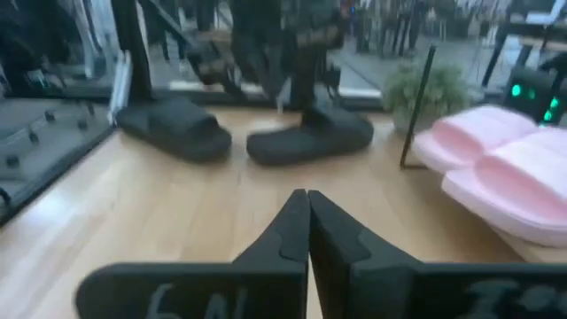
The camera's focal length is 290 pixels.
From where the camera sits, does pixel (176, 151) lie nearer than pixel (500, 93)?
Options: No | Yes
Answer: Yes
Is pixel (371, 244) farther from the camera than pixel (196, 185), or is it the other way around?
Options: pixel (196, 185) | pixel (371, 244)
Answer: pixel (196, 185)
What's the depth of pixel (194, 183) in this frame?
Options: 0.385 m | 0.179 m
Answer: 0.385 m
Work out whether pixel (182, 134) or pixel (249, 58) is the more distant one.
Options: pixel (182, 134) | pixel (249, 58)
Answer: pixel (182, 134)
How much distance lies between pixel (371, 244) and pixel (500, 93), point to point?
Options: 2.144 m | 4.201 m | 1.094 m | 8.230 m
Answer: 4.201 m
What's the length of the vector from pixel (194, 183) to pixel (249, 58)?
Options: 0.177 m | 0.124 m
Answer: 0.177 m
